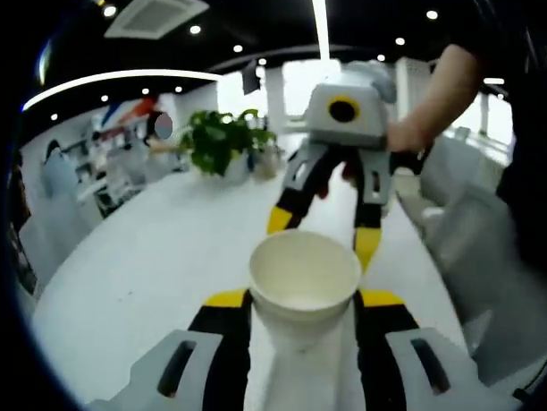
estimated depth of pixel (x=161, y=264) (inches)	14.1
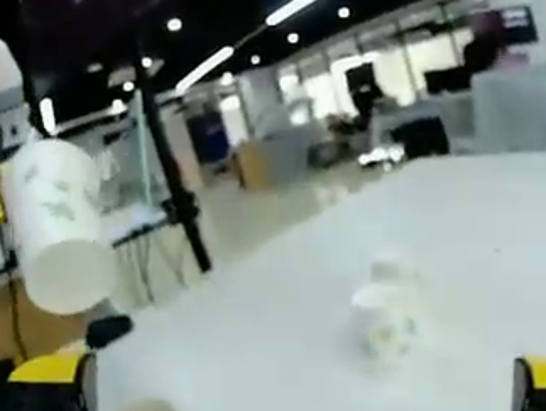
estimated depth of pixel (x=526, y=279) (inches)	14.0
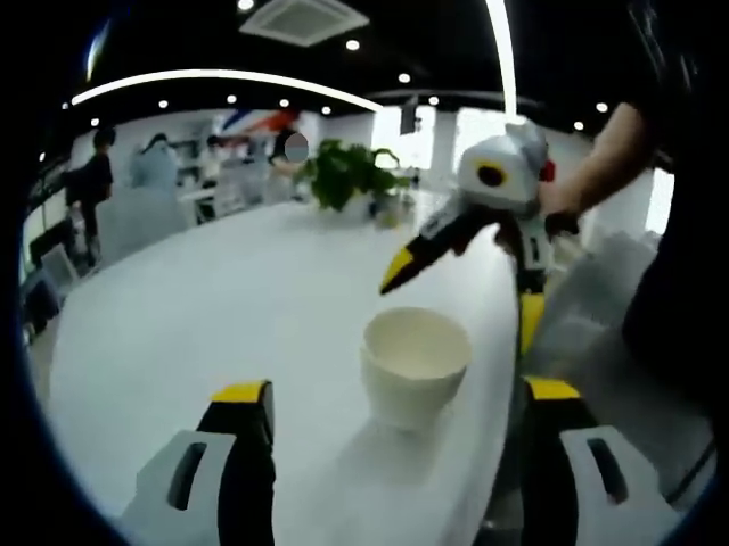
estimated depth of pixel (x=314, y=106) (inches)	189.4
